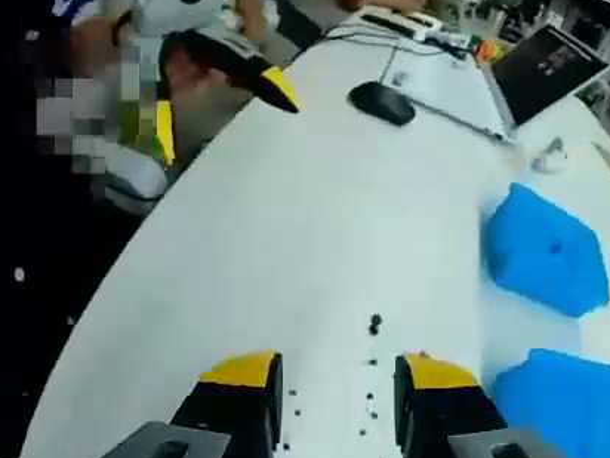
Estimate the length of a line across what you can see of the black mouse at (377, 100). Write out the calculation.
Actual size ≈ 9.5 cm
Edge pixels: (354, 88), (412, 118)
Apparent size = sqrt((412 - 354)^2 + (118 - 88)^2) = 65 px
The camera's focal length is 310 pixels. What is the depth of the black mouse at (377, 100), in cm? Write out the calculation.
Depth = focal length * actual size / apparent size = 310 * 9.5 / 65 = 45.3 cm
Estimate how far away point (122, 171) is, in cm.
36.2
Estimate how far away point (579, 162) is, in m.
0.594
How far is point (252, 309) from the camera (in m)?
0.222
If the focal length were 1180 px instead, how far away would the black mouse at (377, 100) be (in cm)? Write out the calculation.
Depth = focal length * actual size / apparent size = 1180 * 9.5 / 65 = 172.5 cm
